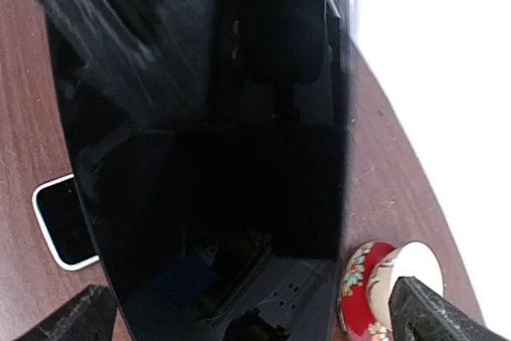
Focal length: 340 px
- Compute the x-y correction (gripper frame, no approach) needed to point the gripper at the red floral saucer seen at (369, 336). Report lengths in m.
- Right 0.152 meters, down 0.298 meters
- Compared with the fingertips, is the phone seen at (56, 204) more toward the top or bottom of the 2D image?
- Top
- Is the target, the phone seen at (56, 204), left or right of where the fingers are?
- Left
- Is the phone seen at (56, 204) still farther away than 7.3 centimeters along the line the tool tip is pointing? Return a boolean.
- True
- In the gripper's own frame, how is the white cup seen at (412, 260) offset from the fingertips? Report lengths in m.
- Right 0.203 meters, down 0.214 meters, forward 0.203 meters
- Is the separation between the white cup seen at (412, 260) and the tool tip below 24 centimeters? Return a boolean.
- False
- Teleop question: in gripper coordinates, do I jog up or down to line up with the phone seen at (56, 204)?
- Down
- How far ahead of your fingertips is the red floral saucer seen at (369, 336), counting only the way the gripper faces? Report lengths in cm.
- About 15.1 centimeters
